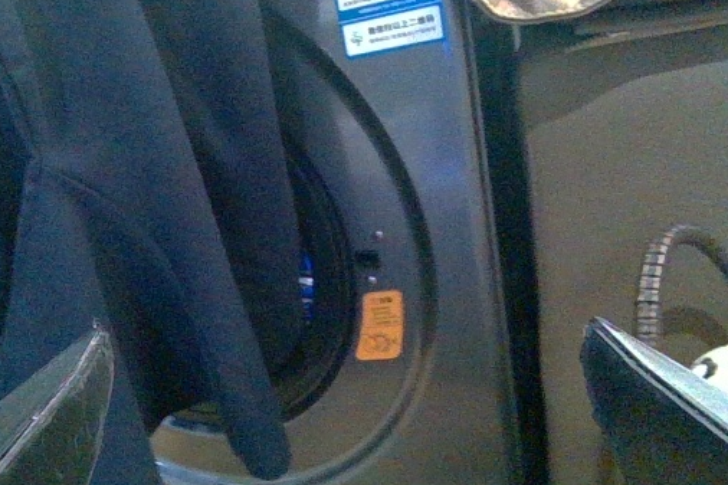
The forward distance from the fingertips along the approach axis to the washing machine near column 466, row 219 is 0.26 m.
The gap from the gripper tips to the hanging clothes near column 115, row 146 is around 0.25 m.
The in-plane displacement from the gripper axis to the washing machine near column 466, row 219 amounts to 0.11 m right and 0.13 m down.
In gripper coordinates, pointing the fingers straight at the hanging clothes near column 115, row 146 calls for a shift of 0.10 m left and 0.06 m down.
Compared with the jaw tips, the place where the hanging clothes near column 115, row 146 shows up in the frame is higher.
